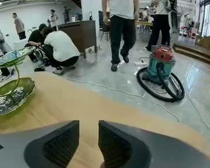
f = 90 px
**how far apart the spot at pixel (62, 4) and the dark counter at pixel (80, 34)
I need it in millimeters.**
Around 5403 mm

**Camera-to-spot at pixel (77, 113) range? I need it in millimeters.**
Around 258 mm

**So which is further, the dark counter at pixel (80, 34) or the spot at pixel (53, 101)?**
The dark counter at pixel (80, 34)

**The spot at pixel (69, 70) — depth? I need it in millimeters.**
Around 1399 mm

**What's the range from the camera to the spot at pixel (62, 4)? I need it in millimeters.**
Around 4036 mm

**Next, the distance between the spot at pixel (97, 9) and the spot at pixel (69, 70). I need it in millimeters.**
Around 3791 mm

